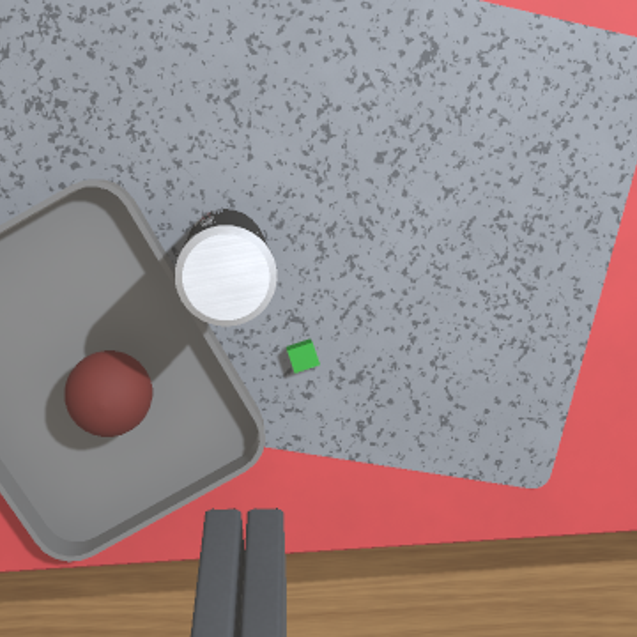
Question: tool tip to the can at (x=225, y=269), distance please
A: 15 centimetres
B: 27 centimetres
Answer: B

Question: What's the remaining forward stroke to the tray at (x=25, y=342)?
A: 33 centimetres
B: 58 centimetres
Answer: A

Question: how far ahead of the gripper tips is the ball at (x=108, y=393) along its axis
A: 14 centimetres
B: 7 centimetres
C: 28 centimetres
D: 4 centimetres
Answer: C

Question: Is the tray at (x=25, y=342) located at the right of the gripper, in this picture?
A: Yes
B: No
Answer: B

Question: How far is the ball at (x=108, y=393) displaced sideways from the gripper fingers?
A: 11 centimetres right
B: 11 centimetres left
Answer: B

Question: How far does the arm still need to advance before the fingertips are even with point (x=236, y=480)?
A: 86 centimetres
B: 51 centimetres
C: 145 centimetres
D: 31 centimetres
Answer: D

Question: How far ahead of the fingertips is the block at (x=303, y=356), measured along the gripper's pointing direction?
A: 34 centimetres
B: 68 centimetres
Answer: A

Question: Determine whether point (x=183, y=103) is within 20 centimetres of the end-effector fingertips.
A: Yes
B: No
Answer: B

